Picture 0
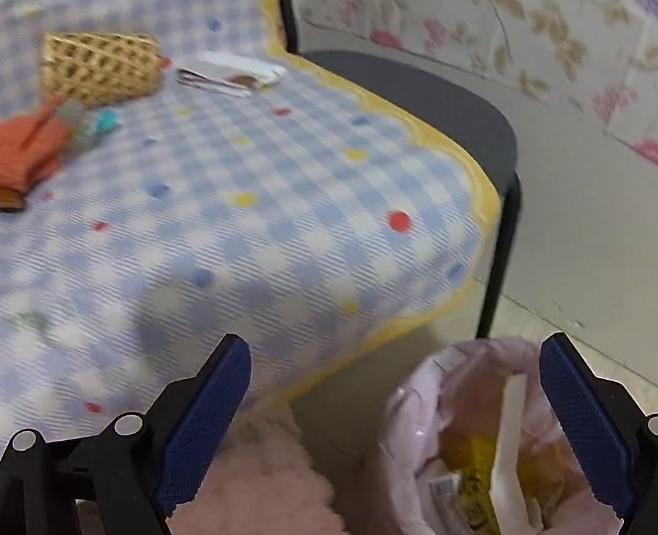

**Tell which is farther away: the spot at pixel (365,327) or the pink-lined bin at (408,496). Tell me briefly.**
the pink-lined bin at (408,496)

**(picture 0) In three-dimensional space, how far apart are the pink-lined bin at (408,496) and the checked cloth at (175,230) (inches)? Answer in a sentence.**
It comes to 10.7 inches.

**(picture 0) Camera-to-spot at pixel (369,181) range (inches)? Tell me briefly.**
Estimated at 10.5 inches.

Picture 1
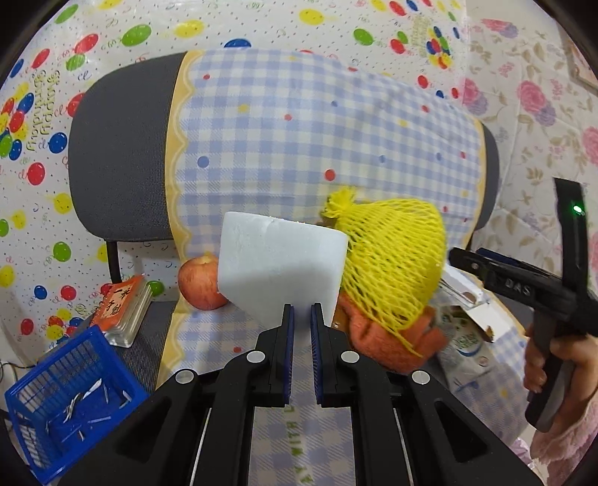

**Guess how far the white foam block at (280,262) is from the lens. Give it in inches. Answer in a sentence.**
That's 5.2 inches.

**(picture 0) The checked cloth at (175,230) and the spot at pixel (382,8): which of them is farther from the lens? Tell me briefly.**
The spot at pixel (382,8).

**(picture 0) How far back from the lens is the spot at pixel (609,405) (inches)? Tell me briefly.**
Maybe 2.8 inches.

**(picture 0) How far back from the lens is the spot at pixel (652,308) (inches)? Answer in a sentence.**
Its depth is about 21.3 inches.

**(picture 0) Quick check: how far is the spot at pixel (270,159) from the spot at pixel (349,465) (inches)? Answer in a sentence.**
It's about 18.6 inches.

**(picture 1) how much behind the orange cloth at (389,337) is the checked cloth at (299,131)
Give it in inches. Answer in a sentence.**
The checked cloth at (299,131) sits 1.8 inches further back.

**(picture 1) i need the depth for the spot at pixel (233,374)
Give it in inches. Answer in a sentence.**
It's roughly 2.5 inches from the lens.

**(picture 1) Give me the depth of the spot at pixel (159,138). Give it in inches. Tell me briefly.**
8.6 inches from the camera.

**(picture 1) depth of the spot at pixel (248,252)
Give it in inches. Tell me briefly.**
Somewhere near 5.7 inches.

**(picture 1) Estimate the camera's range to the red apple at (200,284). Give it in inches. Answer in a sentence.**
It's roughly 10.2 inches from the lens.

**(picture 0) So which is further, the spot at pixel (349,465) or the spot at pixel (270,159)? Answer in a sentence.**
The spot at pixel (349,465) is deeper.

